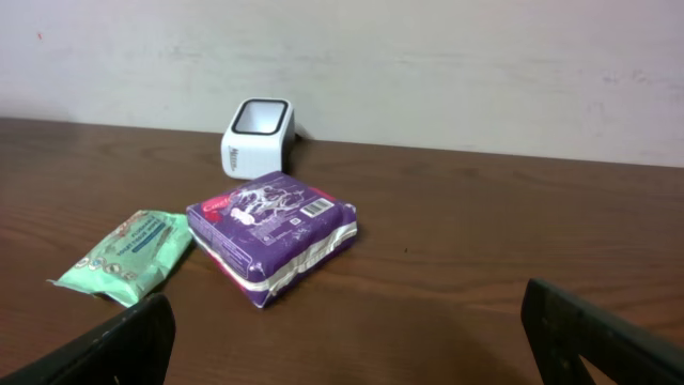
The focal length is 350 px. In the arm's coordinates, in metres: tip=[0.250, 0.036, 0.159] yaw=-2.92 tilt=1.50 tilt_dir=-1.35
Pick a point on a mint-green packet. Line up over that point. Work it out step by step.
Mint-green packet: at (129, 262)
Going straight down, the gripper lands: below the picture
Error right in the picture ≈ -0.190 m
Error up in the picture ≈ 0.173 m
Picture right, in the arm's axes = (cos(yaw), sin(yaw)) = (cos(-2.92), sin(-2.92)) = (-0.976, -0.220)
Picture up, in the arm's axes = (-sin(yaw), cos(yaw)) = (0.220, -0.976)
Move = error right * picture right + error up * picture up = -0.190 * (-0.976, -0.220) + 0.173 * (0.220, -0.976) = (0.223, -0.127) m
Target = tip + move = (0.250, 0.036) + (0.223, -0.127) = (0.473, -0.091) m
Length of the move = sqrt(0.223^2 + (-0.127)^2) = 0.257 m
Already lined up (within 0.02 m)? 0.257 >= 0.02, so no
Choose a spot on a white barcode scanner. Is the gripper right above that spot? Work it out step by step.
White barcode scanner: at (258, 140)
Going straight down, the gripper lands: below the picture
Error right in the picture ≈ -0.112 m
Error up in the picture ≈ 0.377 m
Picture right, in the arm's axes = (cos(yaw), sin(yaw)) = (cos(-2.92), sin(-2.92)) = (-0.976, -0.220)
Picture up, in the arm's axes = (-sin(yaw), cos(yaw)) = (0.220, -0.976)
Move = error right * picture right + error up * picture up = -0.112 * (-0.976, -0.220) + 0.377 * (0.220, -0.976) = (0.192, -0.343) m
Target = tip + move = (0.250, 0.036) + (0.192, -0.343) = (0.442, -0.307) m
Length of the move = sqrt(0.192^2 + (-0.343)^2) = 0.393 m
Lined up (within 0.02 m)? 0.393 >= 0.02, so no
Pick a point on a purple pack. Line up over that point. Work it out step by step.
Purple pack: at (274, 226)
Going straight down, the gripper lands: below the picture
Error right in the picture ≈ -0.059 m
Error up in the picture ≈ 0.190 m
Picture right, in the arm's axes = (cos(yaw), sin(yaw)) = (cos(-2.92), sin(-2.92)) = (-0.976, -0.220)
Picture up, in the arm's axes = (-sin(yaw), cos(yaw)) = (0.220, -0.976)
Move = error right * picture right + error up * picture up = -0.059 * (-0.976, -0.220) + 0.190 * (0.220, -0.976) = (0.099, -0.172) m
Target = tip + move = (0.250, 0.036) + (0.099, -0.172) = (0.349, -0.136) m
Length of the move = sqrt(0.099^2 + (-0.172)^2) = 0.198 m
Already lined up (within 0.02 m)? 0.198 >= 0.02, so no
